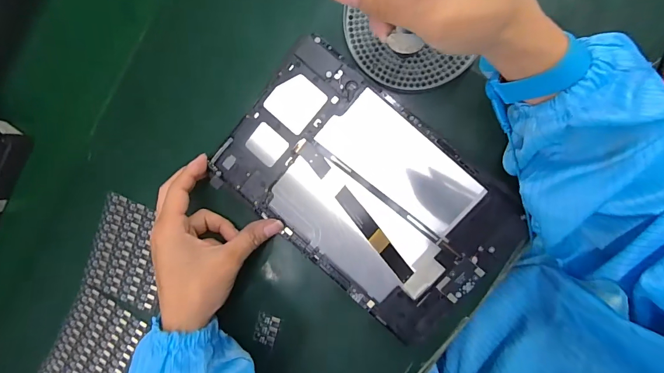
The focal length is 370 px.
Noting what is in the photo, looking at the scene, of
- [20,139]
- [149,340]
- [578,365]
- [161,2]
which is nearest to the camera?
[578,365]

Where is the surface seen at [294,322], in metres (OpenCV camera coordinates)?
(-0.036, 0.130, 0.353)

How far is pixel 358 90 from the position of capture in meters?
0.305

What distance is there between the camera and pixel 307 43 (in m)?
0.306

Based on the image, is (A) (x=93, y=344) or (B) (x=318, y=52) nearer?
(B) (x=318, y=52)

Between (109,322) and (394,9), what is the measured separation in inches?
15.36

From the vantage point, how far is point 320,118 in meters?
0.313

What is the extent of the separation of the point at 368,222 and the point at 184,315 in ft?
0.529

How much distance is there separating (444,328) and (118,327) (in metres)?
0.318

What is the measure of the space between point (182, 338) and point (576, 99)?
310 millimetres

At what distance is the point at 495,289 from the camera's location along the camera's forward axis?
37.3cm

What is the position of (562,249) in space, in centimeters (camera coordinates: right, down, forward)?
(21.1, 5.8, 33.8)

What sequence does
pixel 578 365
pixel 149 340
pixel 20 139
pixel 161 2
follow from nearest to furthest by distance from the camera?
pixel 578 365, pixel 149 340, pixel 161 2, pixel 20 139

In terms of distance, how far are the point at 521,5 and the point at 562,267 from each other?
0.251m

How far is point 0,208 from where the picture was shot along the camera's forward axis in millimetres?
381

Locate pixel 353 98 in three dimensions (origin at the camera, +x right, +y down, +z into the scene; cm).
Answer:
(1.8, -7.4, 30.7)

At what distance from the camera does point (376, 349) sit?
344 mm

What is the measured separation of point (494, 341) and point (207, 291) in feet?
0.864

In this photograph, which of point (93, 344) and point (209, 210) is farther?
point (93, 344)

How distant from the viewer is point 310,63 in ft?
1.008

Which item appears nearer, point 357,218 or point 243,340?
point 357,218

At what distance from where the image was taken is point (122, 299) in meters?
0.368

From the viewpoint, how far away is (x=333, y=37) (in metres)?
0.304
